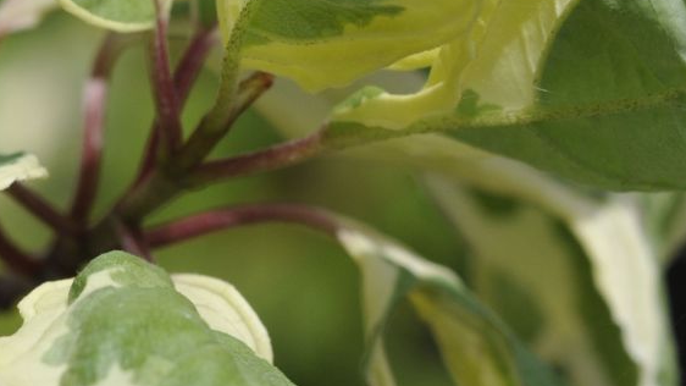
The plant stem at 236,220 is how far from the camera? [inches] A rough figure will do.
It's about 8 inches away.

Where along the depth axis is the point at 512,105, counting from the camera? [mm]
About 176 millimeters from the camera.

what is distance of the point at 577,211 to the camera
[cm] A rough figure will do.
22 centimeters.

